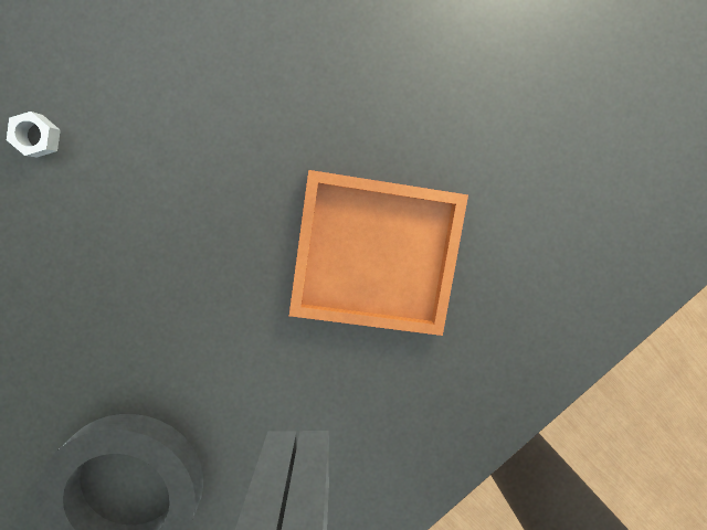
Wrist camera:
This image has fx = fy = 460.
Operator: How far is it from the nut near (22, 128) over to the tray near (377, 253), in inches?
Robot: 10.2 inches.
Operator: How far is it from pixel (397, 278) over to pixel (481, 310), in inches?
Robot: 2.9 inches.
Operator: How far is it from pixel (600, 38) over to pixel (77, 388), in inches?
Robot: 18.5 inches.
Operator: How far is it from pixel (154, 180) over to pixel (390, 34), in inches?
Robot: 7.8 inches.
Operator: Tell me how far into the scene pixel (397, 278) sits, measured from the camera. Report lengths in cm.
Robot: 34.8 centimetres.
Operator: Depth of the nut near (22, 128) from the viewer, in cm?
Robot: 31.1 centimetres.
